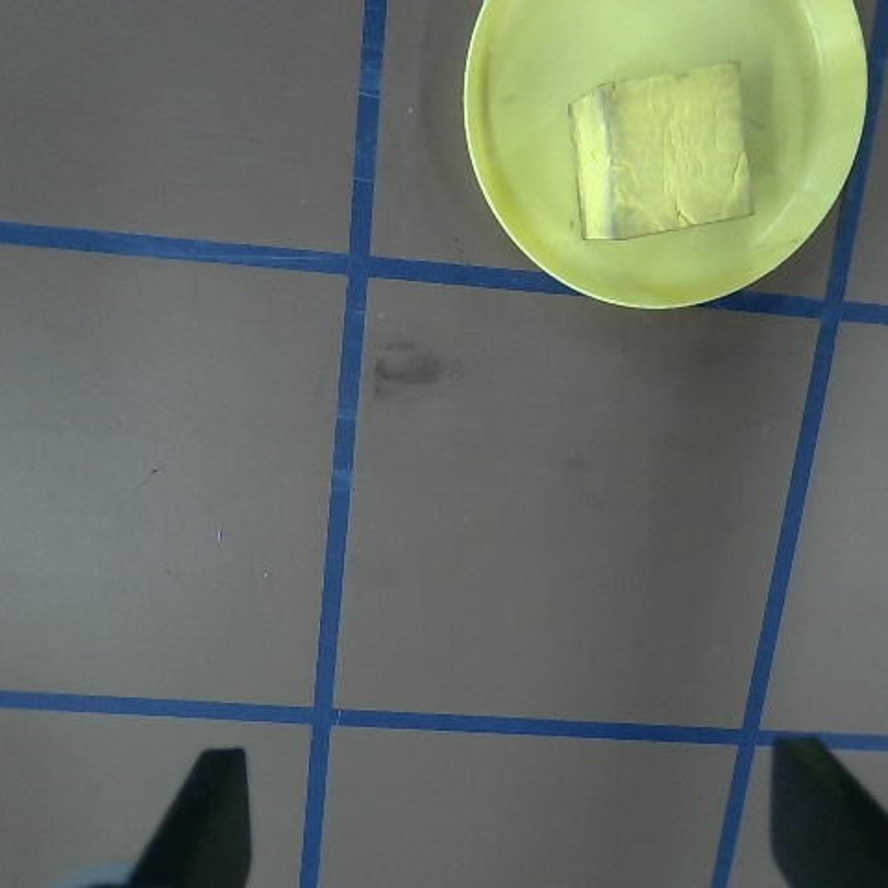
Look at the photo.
### What gripper opening do I need for the yellow block @ (x=661, y=152)?
1) 147 mm 2) 37 mm 3) 74 mm 4) 19 mm
3)

### Find the distance between the yellow block @ (x=661, y=152) and the camera.
1) 221 mm 2) 346 mm
2)

### Could you tell me how far apart the yellow block @ (x=661, y=152) and the yellow plate @ (x=526, y=110) really are?
1) 78 mm 2) 167 mm
1)

